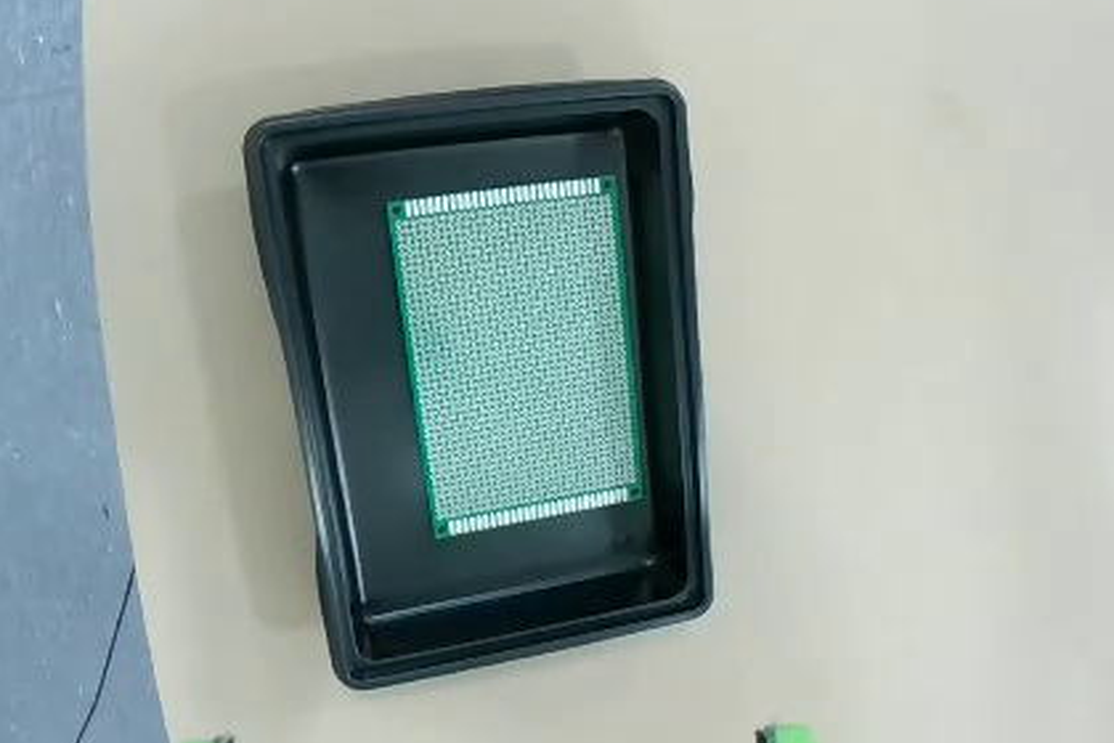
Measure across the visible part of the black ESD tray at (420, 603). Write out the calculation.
Actual size ~ 13.2 cm
Edges: (296, 405), (695, 351)
Apparent size = sqrt((695 - 296)**2 + (405 - 351)**2) = 403 px
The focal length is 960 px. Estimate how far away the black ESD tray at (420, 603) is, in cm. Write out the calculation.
Depth = focal length * actual size / apparent size = 960 * 13.2 / 403 = 31.4 cm
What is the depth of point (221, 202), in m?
0.295
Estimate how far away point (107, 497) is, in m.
1.166
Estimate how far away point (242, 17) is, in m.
0.280
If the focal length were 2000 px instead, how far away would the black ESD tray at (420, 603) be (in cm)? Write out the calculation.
Depth = focal length * actual size / apparent size = 2000 * 13.2 / 403 = 65.5 cm
